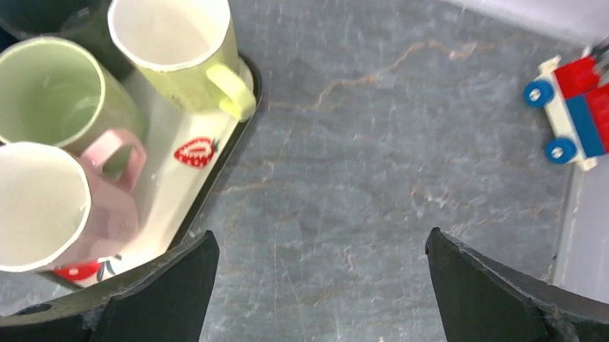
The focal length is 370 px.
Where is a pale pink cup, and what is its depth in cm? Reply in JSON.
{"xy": [49, 215], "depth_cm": 29.5}
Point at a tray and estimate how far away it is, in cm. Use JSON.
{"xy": [181, 171], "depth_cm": 35.7}
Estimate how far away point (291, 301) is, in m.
0.350
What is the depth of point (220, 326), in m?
0.341
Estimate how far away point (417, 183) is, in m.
0.378
